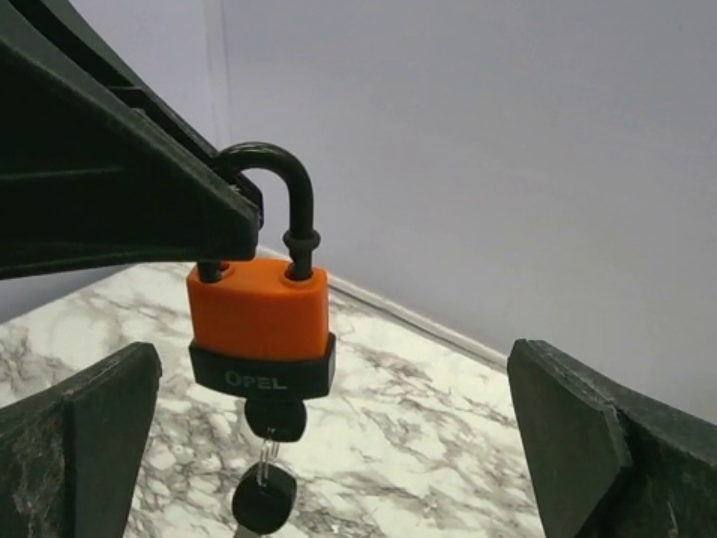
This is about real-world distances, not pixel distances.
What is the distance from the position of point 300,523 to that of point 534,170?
0.432m

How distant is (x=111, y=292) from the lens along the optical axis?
758 millimetres

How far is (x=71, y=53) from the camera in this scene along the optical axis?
142 mm

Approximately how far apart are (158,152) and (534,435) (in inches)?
4.24

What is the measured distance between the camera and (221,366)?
183mm

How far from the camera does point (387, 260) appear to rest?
803 millimetres

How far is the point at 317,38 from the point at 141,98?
0.640 meters

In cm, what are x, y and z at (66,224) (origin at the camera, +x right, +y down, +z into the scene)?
(-7.1, -1.1, 14.3)

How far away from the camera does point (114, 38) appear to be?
704 millimetres

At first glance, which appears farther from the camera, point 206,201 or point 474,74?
point 474,74

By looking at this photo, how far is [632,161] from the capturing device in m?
0.588

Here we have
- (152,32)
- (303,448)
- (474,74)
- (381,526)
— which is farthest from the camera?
(152,32)

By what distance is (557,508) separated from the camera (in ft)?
0.383

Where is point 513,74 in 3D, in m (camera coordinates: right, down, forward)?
(0.163, -0.205, 0.622)

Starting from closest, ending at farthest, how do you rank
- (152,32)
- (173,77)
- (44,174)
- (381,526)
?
(44,174) → (381,526) → (152,32) → (173,77)

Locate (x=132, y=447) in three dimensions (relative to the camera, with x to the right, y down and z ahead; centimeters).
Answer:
(-5.0, 4.0, 13.0)

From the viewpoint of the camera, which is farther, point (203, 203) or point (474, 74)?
point (474, 74)

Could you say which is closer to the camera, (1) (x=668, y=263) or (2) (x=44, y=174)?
(2) (x=44, y=174)

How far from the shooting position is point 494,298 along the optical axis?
0.733 metres

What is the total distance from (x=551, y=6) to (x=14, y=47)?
22.36 inches

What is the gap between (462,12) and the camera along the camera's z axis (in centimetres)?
62.7

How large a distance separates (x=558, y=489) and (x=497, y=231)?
0.602 meters

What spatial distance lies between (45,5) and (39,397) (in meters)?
0.091
